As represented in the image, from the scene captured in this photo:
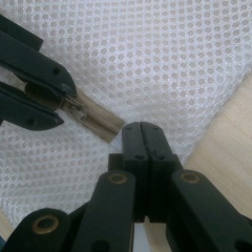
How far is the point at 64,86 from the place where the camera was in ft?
0.27

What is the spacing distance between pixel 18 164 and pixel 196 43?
0.10 m

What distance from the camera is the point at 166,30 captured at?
108mm

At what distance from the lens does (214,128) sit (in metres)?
0.11

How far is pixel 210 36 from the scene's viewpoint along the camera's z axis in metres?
0.11

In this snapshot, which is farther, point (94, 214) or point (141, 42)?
point (141, 42)

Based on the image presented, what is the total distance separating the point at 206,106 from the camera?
0.10m

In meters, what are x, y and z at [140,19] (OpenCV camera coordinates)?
(0.007, -0.052, 0.110)

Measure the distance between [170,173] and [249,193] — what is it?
63 mm

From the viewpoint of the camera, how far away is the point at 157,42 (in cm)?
10.8

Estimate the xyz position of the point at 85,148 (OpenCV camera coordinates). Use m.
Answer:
(-0.019, 0.011, 0.108)

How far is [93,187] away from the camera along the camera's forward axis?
104mm

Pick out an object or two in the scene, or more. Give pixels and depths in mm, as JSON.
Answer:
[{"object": "beige zipper slider", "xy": [78, 111], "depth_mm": 108}]

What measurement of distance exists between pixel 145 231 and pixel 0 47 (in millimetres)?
90

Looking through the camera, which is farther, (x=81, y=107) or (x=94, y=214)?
(x=81, y=107)

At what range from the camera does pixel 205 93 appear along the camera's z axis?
0.10 meters

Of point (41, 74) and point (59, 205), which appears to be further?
point (59, 205)

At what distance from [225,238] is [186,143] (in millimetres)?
61
